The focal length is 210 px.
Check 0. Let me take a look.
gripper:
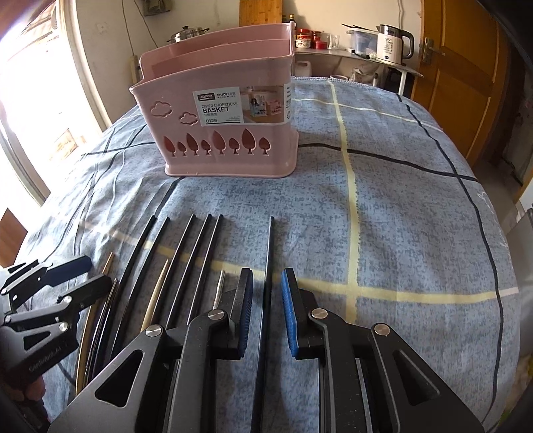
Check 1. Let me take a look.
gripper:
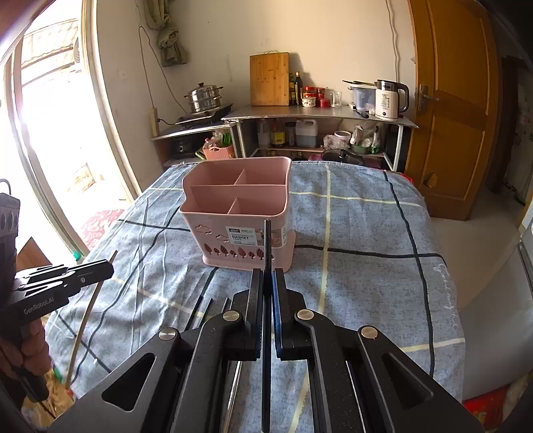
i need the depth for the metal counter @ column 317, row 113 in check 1 1060mm
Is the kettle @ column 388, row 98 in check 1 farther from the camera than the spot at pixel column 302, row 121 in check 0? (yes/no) yes
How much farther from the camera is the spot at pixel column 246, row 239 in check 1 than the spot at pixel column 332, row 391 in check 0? 230mm
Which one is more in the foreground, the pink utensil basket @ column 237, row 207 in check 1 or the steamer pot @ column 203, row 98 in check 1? the pink utensil basket
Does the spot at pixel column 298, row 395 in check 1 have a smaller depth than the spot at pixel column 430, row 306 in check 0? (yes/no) no
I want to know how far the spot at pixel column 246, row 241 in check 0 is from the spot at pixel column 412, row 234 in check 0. 131mm
